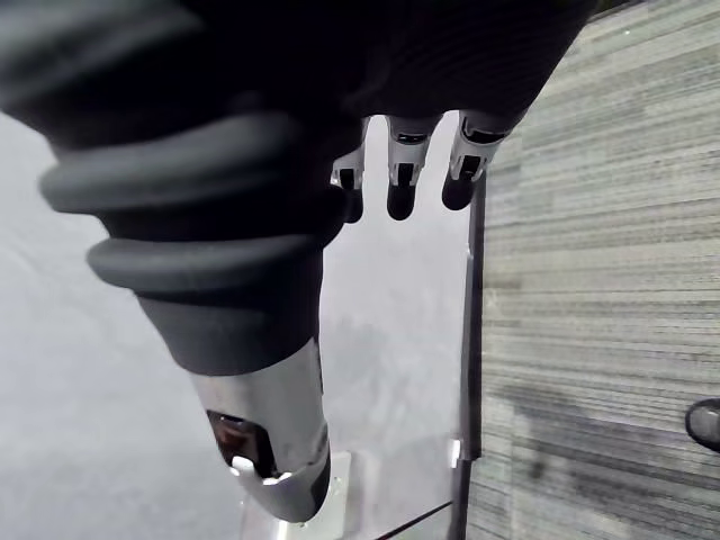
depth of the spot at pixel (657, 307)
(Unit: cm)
52 cm
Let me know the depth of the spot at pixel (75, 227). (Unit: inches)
8 in
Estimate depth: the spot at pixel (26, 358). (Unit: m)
0.19 m
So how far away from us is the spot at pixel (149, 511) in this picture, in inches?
9 in
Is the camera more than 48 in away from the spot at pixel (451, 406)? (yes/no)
No
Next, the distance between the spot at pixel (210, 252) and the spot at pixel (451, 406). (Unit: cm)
61 cm
